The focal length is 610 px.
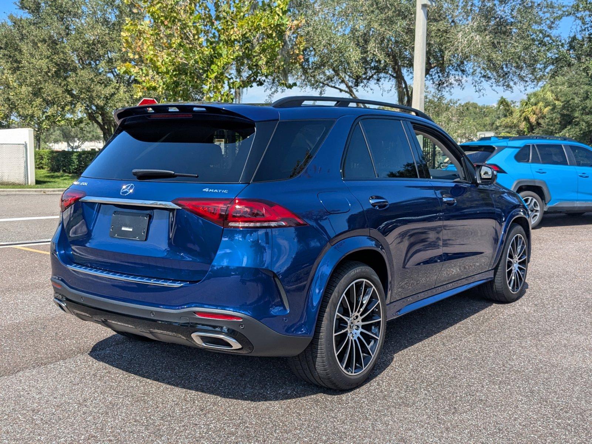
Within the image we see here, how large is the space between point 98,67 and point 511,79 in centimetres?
1973

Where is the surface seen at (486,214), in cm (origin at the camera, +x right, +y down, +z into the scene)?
(176, -7, 560)

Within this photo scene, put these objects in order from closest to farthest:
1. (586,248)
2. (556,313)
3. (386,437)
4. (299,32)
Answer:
(386,437) < (556,313) < (586,248) < (299,32)

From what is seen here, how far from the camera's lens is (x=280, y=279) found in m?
3.33

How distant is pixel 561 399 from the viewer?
12.5 feet

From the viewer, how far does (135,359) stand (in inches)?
175

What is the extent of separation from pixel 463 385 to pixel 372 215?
50.3 inches

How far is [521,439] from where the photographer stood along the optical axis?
10.8ft

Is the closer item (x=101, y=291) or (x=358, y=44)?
(x=101, y=291)

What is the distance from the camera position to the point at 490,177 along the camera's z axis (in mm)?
5648

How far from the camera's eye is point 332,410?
3631mm

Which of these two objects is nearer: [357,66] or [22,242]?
[22,242]

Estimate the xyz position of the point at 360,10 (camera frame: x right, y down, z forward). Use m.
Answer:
(2.38, -7.81, 22.33)

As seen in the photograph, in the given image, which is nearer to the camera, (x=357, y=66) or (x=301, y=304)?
(x=301, y=304)

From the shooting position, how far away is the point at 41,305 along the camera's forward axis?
5949 millimetres

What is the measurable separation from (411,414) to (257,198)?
1567mm

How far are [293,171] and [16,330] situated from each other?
3047mm

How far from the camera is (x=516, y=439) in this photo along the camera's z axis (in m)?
3.28

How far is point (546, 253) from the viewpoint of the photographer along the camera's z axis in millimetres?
9227

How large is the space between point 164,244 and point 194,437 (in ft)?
3.50

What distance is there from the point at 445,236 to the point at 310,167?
167 cm

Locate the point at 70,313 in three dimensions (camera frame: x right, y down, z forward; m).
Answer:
(-1.47, 0.59, 3.95)

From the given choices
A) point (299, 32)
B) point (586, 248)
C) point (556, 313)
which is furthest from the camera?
point (299, 32)
